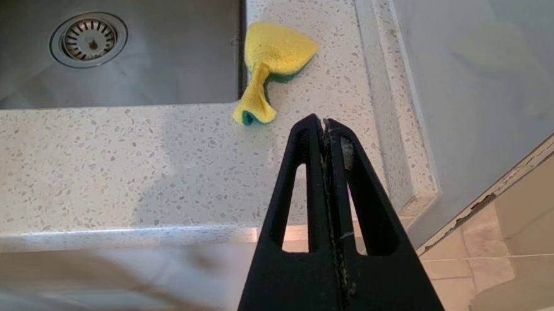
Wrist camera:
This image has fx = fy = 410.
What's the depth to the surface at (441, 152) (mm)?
212
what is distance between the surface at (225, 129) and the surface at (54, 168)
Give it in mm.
102
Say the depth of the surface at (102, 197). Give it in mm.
229
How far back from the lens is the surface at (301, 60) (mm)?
287
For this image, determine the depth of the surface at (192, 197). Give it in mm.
232
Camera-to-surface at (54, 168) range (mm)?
236
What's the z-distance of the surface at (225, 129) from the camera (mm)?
259
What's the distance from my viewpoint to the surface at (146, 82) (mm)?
592
